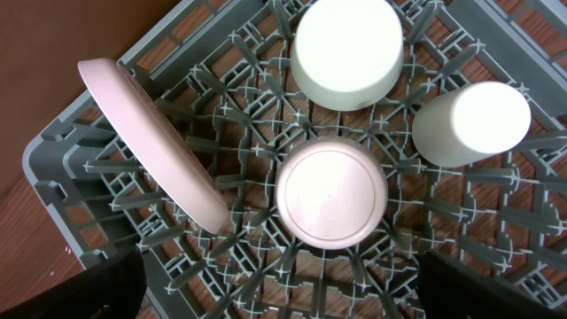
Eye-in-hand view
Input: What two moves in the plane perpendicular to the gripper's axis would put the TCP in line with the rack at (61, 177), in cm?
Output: To line the gripper up with the rack at (61, 177) in its own frame, it should move 26 cm to the left and 9 cm down.
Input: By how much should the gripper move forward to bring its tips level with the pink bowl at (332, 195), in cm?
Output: About 15 cm, forward only.
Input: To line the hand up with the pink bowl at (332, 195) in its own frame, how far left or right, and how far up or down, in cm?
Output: Move the gripper 5 cm to the right and 7 cm down.
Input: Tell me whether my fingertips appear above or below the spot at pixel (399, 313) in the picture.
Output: The fingertips appear above the spot at pixel (399, 313) in the picture.
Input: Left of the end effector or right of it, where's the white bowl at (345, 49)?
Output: It's right for the white bowl at (345, 49).
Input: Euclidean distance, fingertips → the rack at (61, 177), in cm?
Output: I estimate 36 cm.
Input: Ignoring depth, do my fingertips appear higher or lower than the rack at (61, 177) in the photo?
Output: The fingertips are lower in the photo.
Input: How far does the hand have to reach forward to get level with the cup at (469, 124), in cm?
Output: 15 cm in the pointing direction.
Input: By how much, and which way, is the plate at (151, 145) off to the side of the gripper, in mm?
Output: 83 mm to the left, roughly.
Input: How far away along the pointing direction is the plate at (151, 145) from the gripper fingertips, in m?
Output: Around 0.10 m to go.
